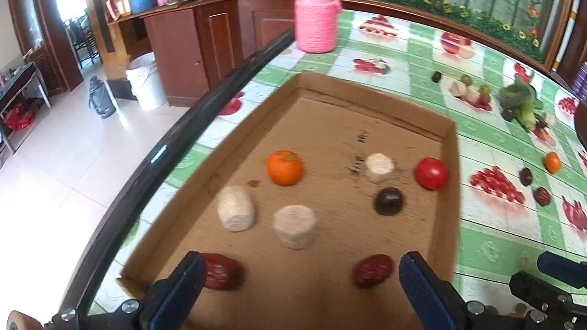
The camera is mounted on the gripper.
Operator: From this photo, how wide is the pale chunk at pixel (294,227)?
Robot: 3.0cm.
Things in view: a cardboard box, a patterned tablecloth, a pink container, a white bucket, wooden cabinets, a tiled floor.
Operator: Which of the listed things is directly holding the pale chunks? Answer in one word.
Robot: Box
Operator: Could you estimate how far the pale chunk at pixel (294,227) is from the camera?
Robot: 17.6cm.
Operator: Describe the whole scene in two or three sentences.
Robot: A shallow cardboard box sits on a table covered with a green and white cloth printed with fruit, and small round and oval items and pale chunks are spread out inside it. More small items and a pink container are on the table around the box, and dark gripper fingers show at the bottom. Beyond the table are a pale tiled floor, wooden cabinets and a white bucket.
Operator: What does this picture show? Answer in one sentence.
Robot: A gripper reaches over a shallow cardboard box holding fruit-like items and pale chunks on a table with a fruit-patterned cloth.
